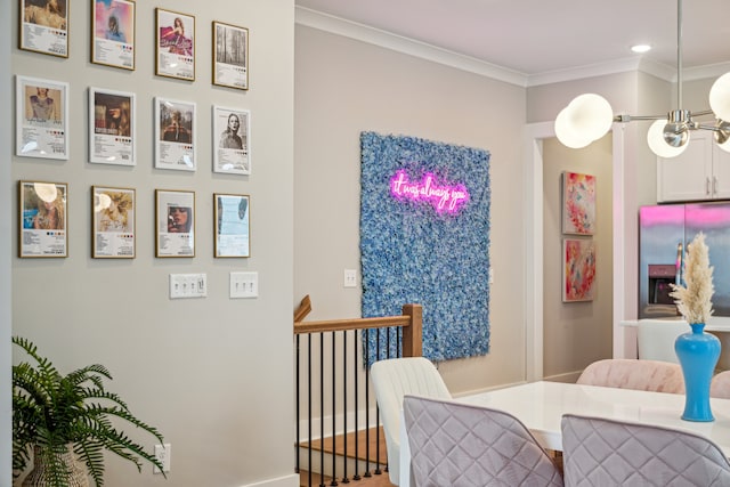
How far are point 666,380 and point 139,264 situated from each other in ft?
7.48

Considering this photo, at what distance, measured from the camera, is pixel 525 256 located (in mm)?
6766

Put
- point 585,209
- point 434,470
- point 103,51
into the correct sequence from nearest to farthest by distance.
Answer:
point 434,470 < point 103,51 < point 585,209

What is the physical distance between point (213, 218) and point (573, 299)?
4.39 meters

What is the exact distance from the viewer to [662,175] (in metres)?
6.39

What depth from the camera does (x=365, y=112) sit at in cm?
543

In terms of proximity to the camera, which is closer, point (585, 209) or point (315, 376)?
point (315, 376)

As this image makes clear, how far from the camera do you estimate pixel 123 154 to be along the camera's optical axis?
3.41 metres

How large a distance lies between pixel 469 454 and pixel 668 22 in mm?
3739

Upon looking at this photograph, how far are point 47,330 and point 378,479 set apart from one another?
6.67 ft

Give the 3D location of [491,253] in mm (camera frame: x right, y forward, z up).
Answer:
(983, 6434, -80)

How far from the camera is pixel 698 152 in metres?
6.18

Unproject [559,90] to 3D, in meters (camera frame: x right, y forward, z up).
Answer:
(1.55, 6.58, 1.22)

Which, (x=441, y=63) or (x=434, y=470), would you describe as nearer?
(x=434, y=470)

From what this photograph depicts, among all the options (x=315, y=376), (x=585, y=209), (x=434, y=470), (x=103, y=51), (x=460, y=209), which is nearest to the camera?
(x=434, y=470)

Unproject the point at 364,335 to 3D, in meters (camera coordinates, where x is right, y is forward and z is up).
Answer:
(0.00, 5.30, -0.59)

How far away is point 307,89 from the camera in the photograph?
5.07 m

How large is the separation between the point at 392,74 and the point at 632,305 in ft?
8.12

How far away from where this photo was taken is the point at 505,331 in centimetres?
661

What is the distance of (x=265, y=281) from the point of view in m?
3.91

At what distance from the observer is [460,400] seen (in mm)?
2846

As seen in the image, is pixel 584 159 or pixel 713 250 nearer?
pixel 713 250

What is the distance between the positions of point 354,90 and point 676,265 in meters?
2.61
